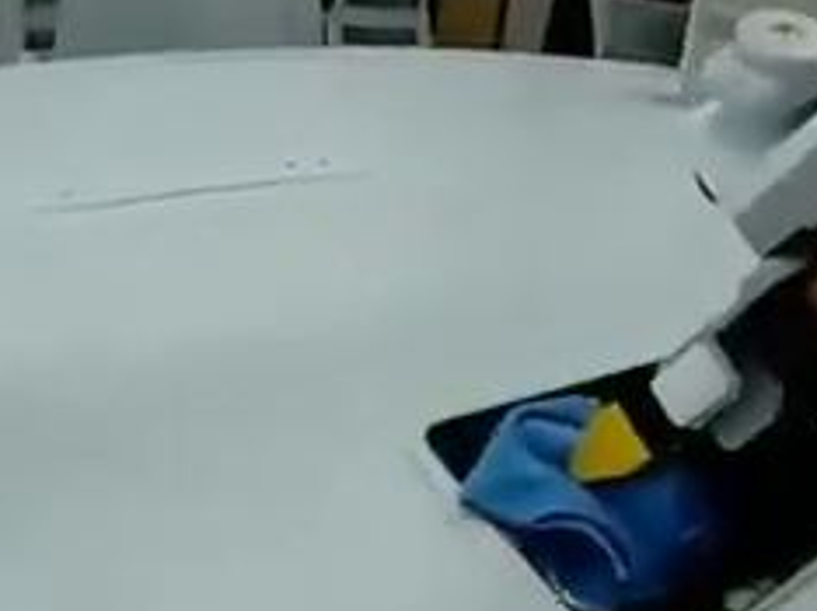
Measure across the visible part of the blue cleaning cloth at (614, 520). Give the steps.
Real size ≈ 10.7 cm
Endpoints: (503, 417), (682, 584)
Size in pixels = sqrt((682 - 503)^2 + (584 - 417)^2) = 245 px
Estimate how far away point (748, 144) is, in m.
0.228
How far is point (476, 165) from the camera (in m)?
0.739
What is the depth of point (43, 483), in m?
0.300
